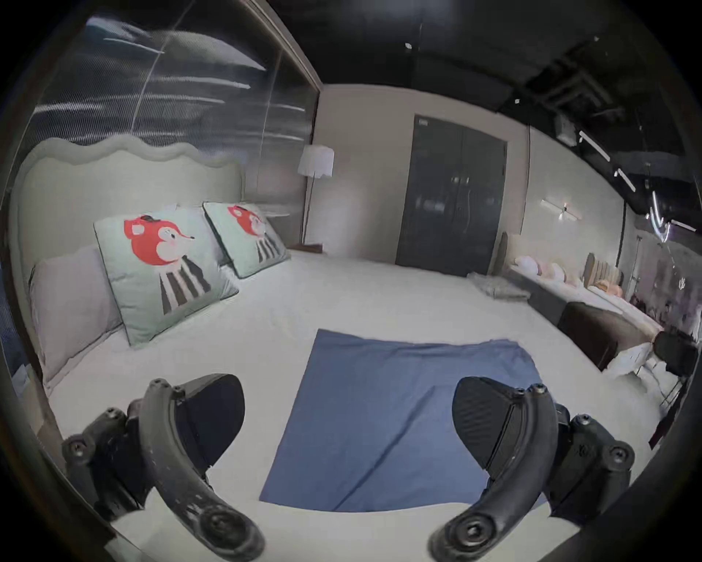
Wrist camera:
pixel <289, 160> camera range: 202.7 cm
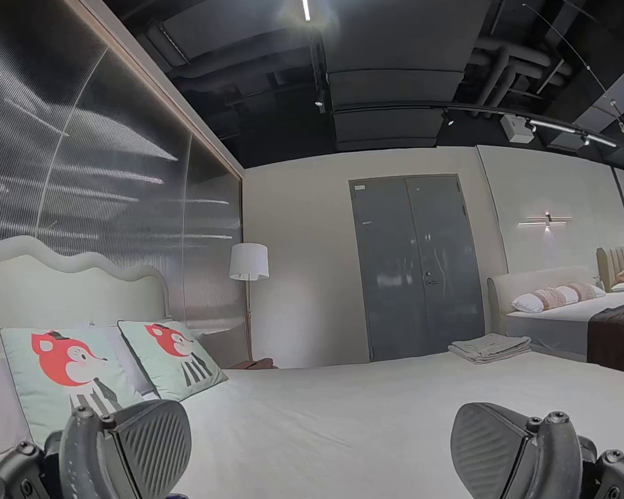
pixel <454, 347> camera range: 109.3 cm
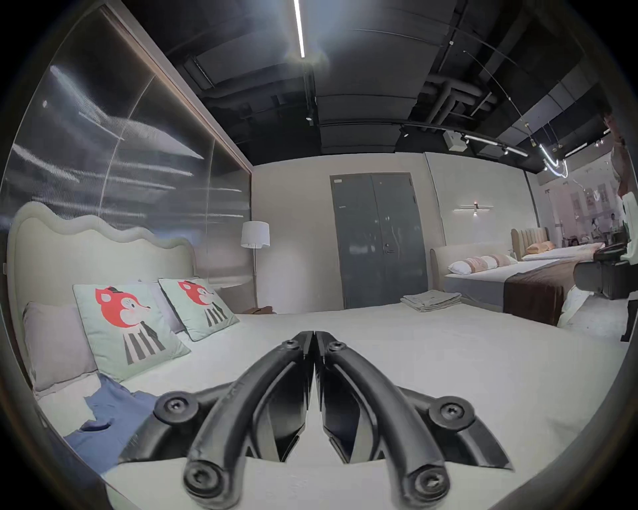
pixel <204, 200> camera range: 173.1 cm
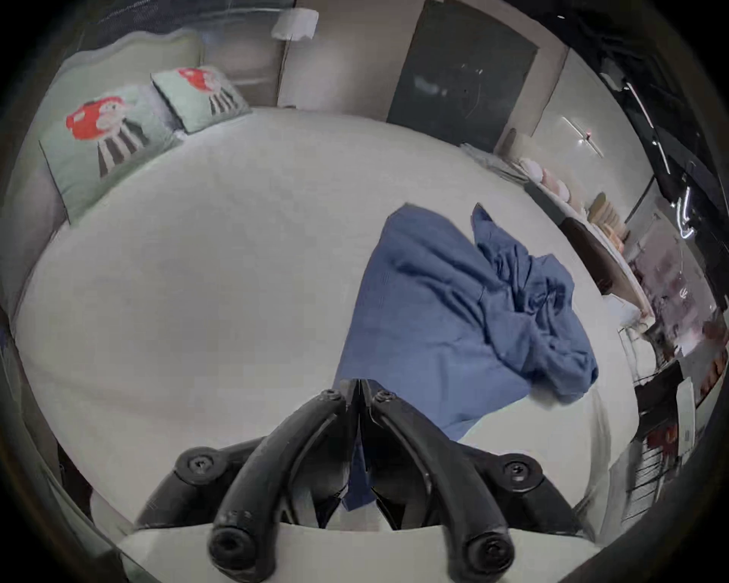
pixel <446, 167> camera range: 56.5 cm
